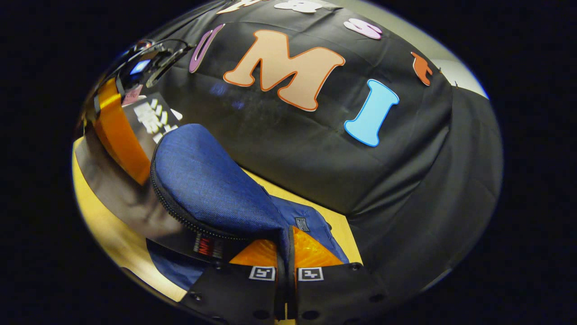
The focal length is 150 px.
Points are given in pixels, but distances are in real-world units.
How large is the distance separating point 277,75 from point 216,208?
1.645 ft

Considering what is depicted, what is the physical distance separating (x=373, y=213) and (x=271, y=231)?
0.712m

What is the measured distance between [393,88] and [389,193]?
54.8 centimetres

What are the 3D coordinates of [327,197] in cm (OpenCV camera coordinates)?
(16.9, 15.3, 59.6)

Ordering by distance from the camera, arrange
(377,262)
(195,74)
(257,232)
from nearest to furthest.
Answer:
(257,232) < (195,74) < (377,262)

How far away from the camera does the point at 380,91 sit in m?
0.410

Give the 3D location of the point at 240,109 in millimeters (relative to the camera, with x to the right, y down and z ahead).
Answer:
(-180, -240, 476)

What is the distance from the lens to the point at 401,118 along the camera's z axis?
1.459ft

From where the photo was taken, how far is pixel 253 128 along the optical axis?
1.647ft

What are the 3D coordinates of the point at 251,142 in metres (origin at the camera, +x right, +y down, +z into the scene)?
(-0.140, -0.101, 0.523)

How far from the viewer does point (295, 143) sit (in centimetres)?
51.1

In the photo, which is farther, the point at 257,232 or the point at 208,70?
the point at 208,70

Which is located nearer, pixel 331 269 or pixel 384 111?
pixel 331 269

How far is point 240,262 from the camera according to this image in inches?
2.72

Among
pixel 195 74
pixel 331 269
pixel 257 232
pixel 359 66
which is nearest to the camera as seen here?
pixel 331 269

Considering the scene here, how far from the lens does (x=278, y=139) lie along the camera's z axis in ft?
1.669

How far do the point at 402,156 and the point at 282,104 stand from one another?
0.568m

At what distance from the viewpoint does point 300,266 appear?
69 mm

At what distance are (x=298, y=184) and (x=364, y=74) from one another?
0.570 metres

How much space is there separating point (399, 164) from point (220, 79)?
0.862 metres

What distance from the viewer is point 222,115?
491mm

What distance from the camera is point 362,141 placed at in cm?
49.3
